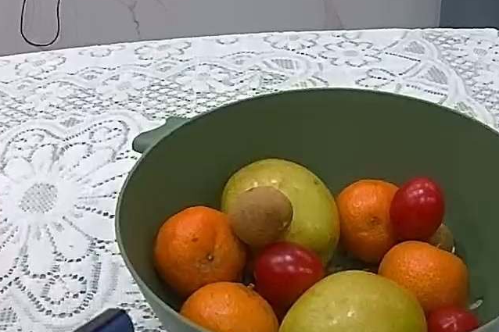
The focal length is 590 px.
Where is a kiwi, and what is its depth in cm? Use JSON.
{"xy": [260, 214], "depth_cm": 26.3}
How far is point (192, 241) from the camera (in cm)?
26.0
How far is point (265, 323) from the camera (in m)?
0.239
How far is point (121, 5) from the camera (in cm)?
157.2
